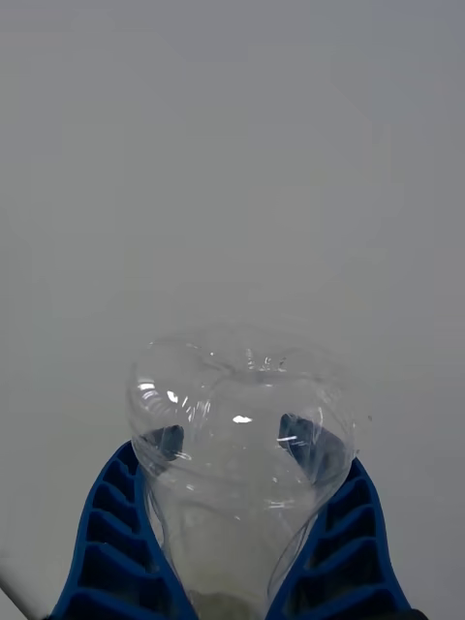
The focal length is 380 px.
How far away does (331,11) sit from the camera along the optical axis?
0.24 metres

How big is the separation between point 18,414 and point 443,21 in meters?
0.45

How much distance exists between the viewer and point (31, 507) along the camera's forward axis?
1.283 feet

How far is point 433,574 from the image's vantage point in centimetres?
26.7

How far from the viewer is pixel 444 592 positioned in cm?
26.7

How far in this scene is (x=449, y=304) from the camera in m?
0.25

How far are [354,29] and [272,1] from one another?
5.7 centimetres

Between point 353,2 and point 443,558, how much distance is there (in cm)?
37.7

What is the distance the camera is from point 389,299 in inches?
9.99

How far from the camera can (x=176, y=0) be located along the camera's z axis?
26.3 centimetres

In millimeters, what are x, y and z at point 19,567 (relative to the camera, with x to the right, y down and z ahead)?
(-232, 283, 418)

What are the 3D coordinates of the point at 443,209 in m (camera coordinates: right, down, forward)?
(0.138, -0.067, 0.243)

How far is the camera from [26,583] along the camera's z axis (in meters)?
0.41
